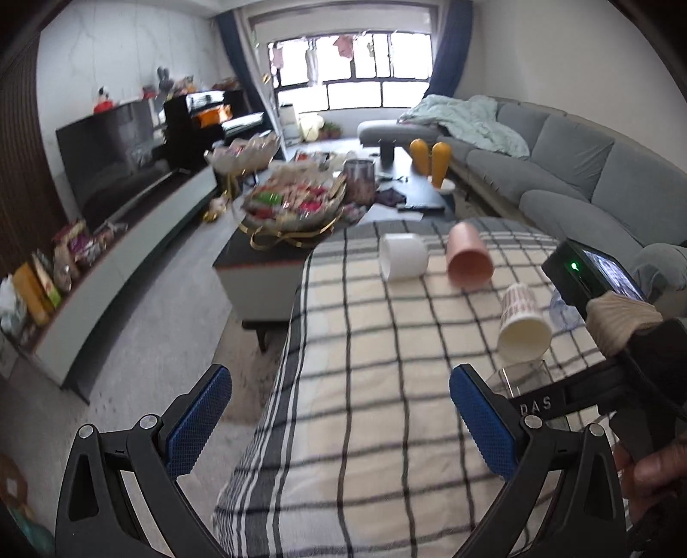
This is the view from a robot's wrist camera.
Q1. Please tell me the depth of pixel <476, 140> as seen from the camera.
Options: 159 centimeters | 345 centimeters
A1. 159 centimeters

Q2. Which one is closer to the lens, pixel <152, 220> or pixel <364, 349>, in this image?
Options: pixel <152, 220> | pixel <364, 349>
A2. pixel <364, 349>

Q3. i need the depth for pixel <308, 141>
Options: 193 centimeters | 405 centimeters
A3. 405 centimeters

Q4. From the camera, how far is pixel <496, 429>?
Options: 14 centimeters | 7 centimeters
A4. 7 centimeters

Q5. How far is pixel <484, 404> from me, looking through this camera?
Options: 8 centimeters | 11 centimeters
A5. 8 centimeters

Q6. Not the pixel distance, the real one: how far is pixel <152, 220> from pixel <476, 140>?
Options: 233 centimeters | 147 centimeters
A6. 233 centimeters

